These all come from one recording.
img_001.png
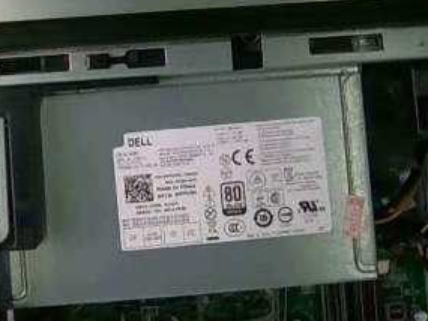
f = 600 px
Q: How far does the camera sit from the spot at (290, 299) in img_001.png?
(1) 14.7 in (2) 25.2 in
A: (1) 14.7 in
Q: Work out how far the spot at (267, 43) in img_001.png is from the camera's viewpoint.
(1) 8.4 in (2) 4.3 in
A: (1) 8.4 in
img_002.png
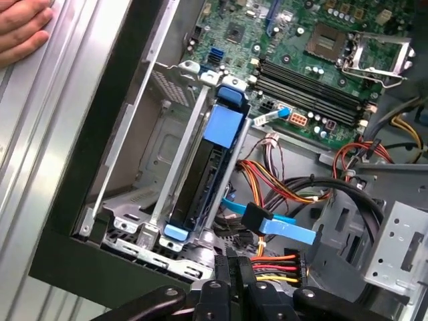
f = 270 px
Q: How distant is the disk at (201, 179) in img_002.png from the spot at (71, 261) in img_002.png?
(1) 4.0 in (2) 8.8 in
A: (1) 4.0 in
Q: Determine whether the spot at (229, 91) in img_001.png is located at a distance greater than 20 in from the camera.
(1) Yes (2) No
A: (2) No
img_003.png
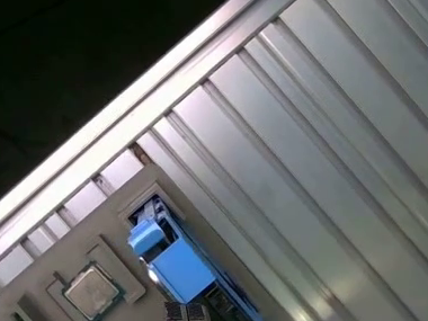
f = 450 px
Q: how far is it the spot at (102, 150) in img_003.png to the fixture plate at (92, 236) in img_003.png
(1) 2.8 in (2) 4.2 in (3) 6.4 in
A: (1) 2.8 in
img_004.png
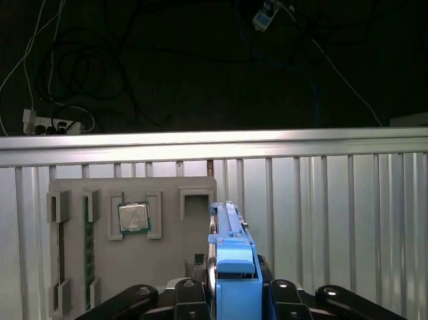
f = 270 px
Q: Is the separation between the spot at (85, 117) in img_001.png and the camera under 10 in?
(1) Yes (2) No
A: (1) Yes
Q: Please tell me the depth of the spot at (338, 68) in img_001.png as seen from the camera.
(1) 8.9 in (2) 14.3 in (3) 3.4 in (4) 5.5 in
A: (1) 8.9 in
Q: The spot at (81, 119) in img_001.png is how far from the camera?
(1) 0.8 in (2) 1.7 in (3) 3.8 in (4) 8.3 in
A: (4) 8.3 in
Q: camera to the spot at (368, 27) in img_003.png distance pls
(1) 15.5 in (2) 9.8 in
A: (1) 15.5 in
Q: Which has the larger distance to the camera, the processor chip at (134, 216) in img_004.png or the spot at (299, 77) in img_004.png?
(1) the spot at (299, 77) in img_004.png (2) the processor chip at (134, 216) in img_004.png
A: (1) the spot at (299, 77) in img_004.png
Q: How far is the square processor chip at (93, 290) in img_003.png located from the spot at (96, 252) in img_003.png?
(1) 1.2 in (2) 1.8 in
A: (1) 1.2 in
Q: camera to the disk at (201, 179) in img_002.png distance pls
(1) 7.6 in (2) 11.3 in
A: (1) 7.6 in
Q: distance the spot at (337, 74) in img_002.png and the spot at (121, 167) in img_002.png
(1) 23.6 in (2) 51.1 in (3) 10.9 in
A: (3) 10.9 in
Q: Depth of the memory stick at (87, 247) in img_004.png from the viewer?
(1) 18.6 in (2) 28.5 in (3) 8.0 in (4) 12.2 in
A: (4) 12.2 in
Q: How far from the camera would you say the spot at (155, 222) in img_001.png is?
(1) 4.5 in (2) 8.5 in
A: (2) 8.5 in
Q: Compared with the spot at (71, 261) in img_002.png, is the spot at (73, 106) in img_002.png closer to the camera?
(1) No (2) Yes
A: (1) No
